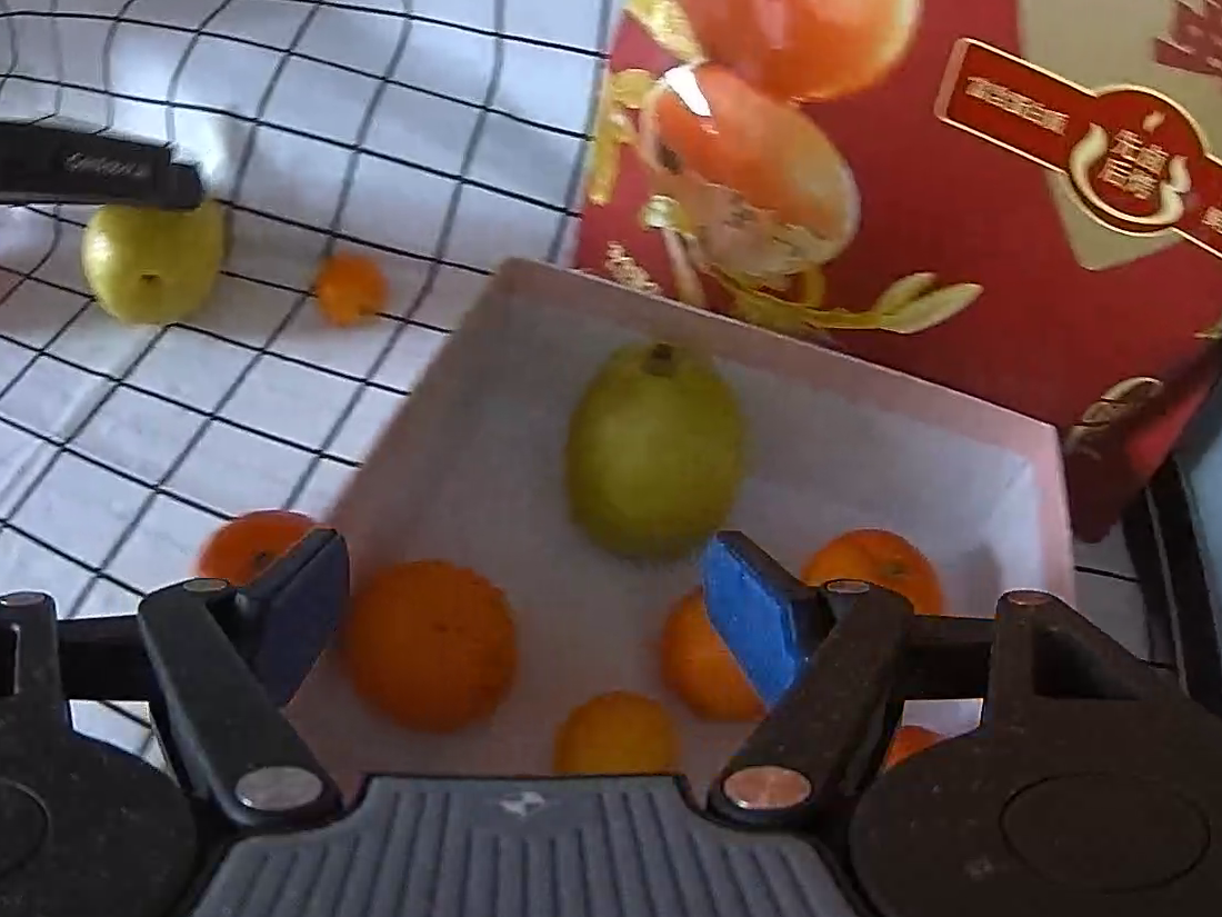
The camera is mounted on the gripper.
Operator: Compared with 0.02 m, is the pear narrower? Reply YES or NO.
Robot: NO.
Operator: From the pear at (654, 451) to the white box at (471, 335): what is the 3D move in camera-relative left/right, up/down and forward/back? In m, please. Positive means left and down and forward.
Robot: (+0.053, -0.034, +0.019)
